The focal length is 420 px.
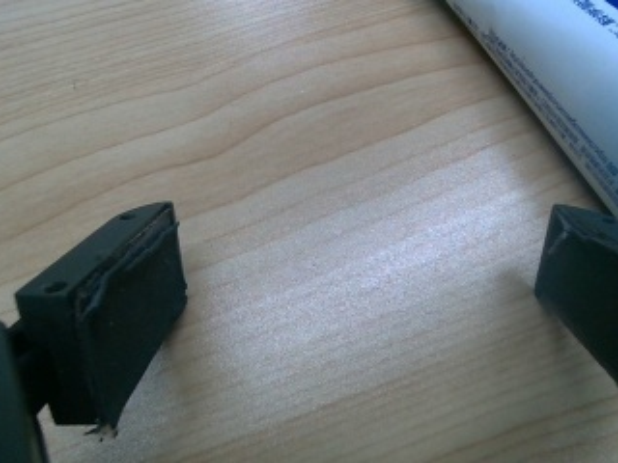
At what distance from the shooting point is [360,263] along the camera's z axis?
0.344ft

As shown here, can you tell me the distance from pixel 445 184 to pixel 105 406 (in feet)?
0.30

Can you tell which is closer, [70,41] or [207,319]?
[207,319]

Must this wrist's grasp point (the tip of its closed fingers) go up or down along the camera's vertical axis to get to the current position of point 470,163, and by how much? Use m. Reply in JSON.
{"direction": "up", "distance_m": 0.021}

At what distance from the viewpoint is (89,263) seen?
0.226 ft

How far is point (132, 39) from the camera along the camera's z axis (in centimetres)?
13.8

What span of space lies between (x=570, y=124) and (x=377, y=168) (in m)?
0.05

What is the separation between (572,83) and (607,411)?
78 mm

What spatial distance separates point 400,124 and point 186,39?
0.245 ft

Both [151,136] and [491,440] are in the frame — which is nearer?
[491,440]

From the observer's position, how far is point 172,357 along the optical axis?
3.84 inches

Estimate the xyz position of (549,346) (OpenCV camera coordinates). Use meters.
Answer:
(0.057, 0.027, 0.095)

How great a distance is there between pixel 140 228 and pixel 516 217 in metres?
0.09

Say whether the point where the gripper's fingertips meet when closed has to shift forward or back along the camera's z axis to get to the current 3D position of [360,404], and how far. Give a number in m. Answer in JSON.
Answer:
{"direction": "back", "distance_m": 0.019}

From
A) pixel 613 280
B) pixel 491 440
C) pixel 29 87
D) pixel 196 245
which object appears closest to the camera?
pixel 613 280

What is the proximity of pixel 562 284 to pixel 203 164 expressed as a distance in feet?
0.30

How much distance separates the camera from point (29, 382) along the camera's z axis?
0.204 feet

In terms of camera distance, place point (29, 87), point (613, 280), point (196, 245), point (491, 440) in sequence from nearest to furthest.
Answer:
1. point (613, 280)
2. point (491, 440)
3. point (196, 245)
4. point (29, 87)

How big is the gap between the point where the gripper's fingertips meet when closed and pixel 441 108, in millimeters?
47

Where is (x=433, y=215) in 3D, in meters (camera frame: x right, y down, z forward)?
(0.033, -0.004, 0.110)

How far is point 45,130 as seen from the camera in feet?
0.41

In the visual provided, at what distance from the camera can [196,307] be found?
0.10 metres

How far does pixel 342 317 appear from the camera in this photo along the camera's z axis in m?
0.10

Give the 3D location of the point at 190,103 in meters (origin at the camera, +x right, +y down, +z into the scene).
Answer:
(-0.035, -0.038, 0.127)

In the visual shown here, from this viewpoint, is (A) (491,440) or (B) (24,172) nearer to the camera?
(A) (491,440)

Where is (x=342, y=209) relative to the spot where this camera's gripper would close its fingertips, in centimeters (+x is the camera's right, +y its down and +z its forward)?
(-0.8, -0.8, 0.0)

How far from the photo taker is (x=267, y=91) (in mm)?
128
